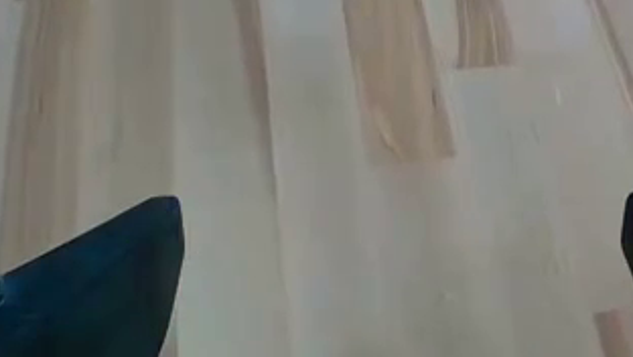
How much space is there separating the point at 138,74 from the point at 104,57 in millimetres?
21

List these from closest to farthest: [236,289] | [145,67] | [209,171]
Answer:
1. [236,289]
2. [209,171]
3. [145,67]

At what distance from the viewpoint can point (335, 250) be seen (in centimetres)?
29.7

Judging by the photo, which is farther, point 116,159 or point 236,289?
point 116,159

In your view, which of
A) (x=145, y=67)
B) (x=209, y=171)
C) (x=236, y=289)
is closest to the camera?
(x=236, y=289)

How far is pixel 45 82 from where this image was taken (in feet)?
1.085

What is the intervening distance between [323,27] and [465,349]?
17.4cm

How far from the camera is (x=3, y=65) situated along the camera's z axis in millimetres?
334

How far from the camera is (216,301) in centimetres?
28.9

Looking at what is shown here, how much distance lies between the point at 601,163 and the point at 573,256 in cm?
5.1

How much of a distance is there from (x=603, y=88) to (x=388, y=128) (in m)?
0.115

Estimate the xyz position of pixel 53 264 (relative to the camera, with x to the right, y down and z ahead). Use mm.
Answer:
(-31, 10, 82)

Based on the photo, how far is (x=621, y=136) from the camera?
1.041 ft

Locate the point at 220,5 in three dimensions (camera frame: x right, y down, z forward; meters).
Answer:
(-0.051, -0.093, 0.349)

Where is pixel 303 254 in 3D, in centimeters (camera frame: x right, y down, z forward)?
(-0.5, 3.3, 29.6)

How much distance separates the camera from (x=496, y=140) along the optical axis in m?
0.317

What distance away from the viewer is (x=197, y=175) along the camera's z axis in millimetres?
311

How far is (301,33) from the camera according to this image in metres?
0.341

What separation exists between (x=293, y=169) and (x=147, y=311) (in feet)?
0.717

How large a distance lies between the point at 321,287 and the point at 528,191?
0.107m

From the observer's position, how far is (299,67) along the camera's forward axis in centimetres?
33.4

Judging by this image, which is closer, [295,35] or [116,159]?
[116,159]

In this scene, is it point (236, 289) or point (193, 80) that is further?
point (193, 80)
